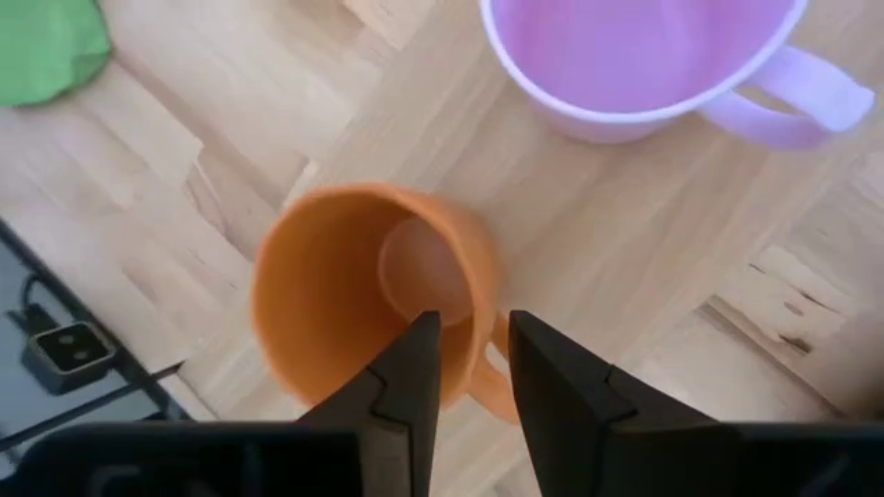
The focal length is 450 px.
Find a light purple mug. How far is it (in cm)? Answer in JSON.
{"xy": [622, 64], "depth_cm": 19.8}
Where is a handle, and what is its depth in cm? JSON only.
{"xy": [796, 78], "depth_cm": 11.9}
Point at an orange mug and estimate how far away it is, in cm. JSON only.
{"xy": [366, 242], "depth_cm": 22.2}
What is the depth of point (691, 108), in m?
0.12
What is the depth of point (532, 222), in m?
0.22
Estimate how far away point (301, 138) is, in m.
0.30
